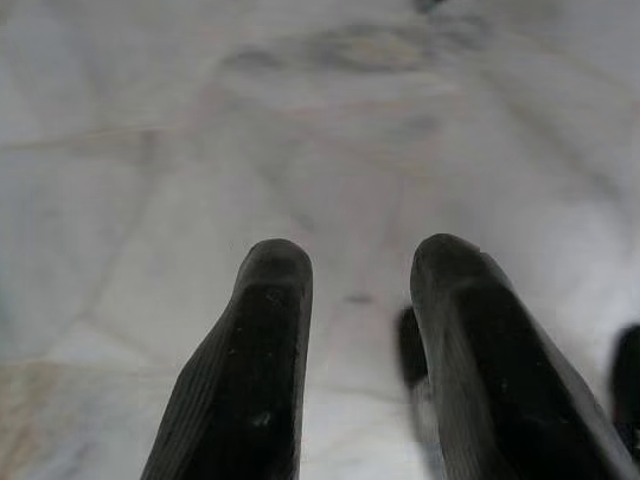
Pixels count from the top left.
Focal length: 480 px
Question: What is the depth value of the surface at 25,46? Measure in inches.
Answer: 31.8 in.

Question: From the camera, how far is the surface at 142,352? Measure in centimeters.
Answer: 67.8 cm.

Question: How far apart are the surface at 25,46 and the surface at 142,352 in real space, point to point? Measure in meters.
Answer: 0.551 m.

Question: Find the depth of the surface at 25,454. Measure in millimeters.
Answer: 681 mm.

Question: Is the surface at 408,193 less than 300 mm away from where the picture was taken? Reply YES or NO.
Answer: NO.

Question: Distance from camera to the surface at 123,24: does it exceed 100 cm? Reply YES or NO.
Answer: NO.

